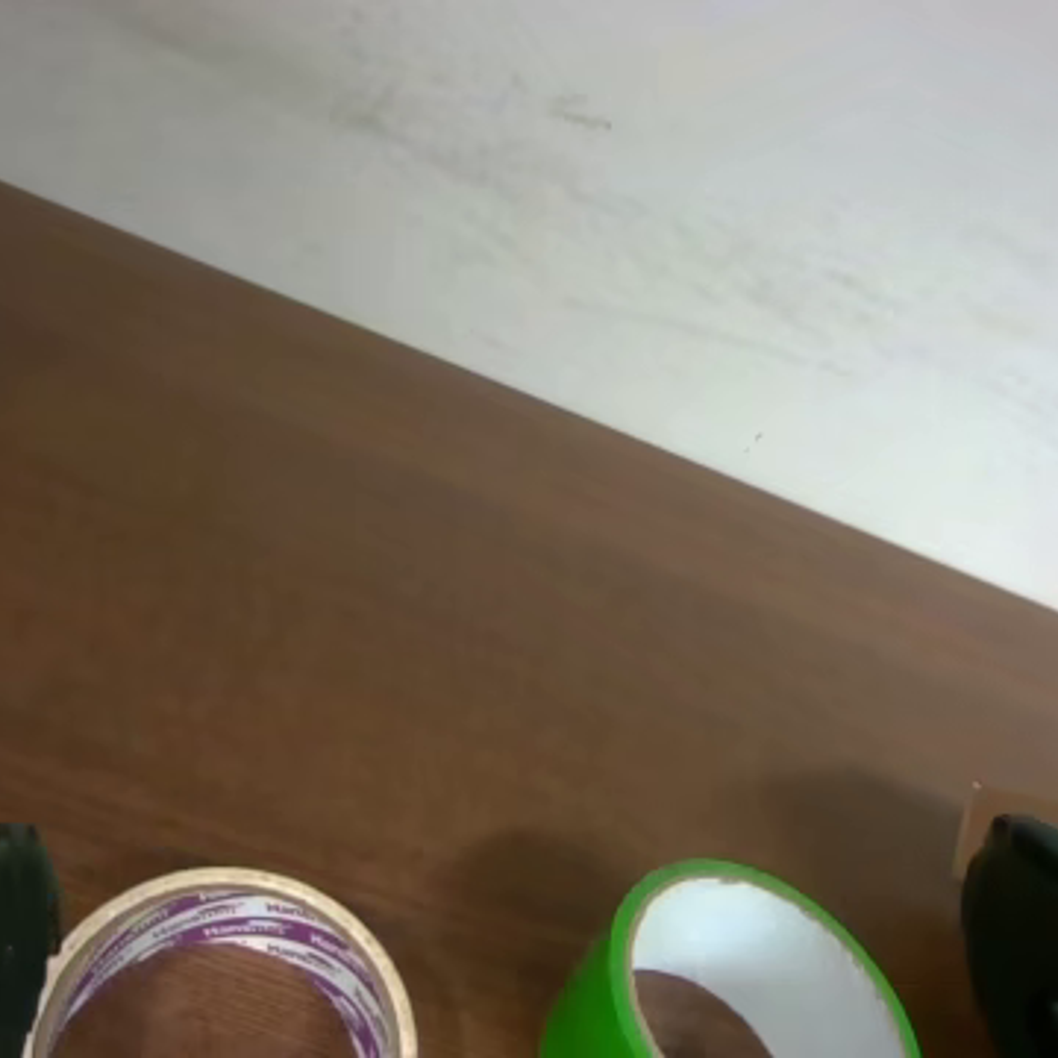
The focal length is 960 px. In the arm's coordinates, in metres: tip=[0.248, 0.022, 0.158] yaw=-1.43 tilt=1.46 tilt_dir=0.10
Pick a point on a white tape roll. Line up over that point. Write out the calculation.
White tape roll: at (218, 906)
Spot straight below the gripper: below the image
Gap right in the image ≈ -0.024 m
Gap up in the image ≈ 0.093 m
Image right, in the arm's axes = (cos(yaw), sin(yaw)) = (cos(-1.43), sin(-1.43)) = (0.140, -0.990)
Image up, in the arm's axes = (-sin(yaw), cos(yaw)) = (0.990, 0.140)
Move = gap right × image right + gap up × image up = -0.024 × (0.140, -0.990) + 0.093 × (0.990, 0.140) = (0.089, 0.037) m
Goal = tip + move = (0.248, 0.022) + (0.089, 0.037) = (0.337, 0.059) m
Distance to move = √(0.089² + 0.037²) = 0.096 m
Lined up already (within 0.02 m)? 0.096 ≥ 0.02, so no
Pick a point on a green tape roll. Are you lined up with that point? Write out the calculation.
Green tape roll: at (715, 927)
Spot straight below the gripper: below the image
Gap right in the image ≈ 0.117 m
Gap up in the image ≈ 0.114 m
Image right, in the arm's axes = (cos(yaw), sin(yaw)) = (cos(-1.43), sin(-1.43)) = (0.140, -0.990)
Image up, in the arm's axes = (-sin(yaw), cos(yaw)) = (0.990, 0.140)
Move = gap right × image right + gap up × image up = 0.117 × (0.140, -0.990) + 0.114 × (0.990, 0.140) = (0.129, -0.100) m
Goal = tip + move = (0.248, 0.022) + (0.129, -0.100) = (0.377, -0.078) m
Distance to move = √(0.129² + (-0.100)²) = 0.163 m
Lined up (within 0.02 m)? 0.163 ≥ 0.02, so no
